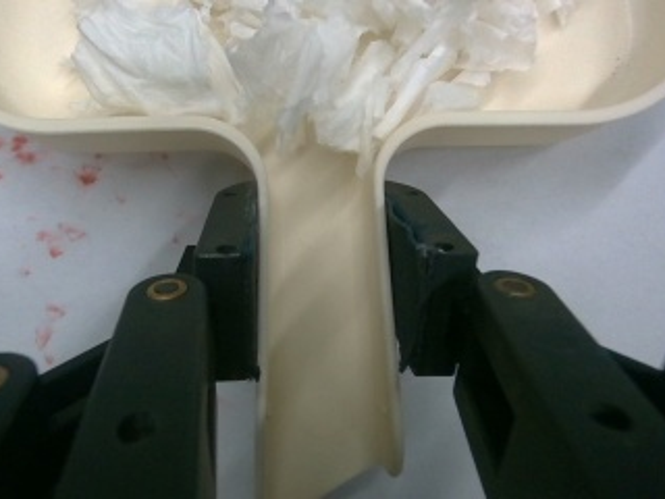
Quick one: pixel (x=609, y=86) or pixel (x=533, y=308), which is farther out from the camera? -> pixel (x=609, y=86)
Give the pixel coordinates of any scraps. -> (x=321, y=63)
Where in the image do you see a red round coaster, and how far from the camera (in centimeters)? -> not in view
What's the distance to pixel (x=50, y=92) from the camera position, in centimeters? Round it. -> 10 cm
Please report the distance between the lens and the handle. Measure in centimeters. Round it. -> 9 cm
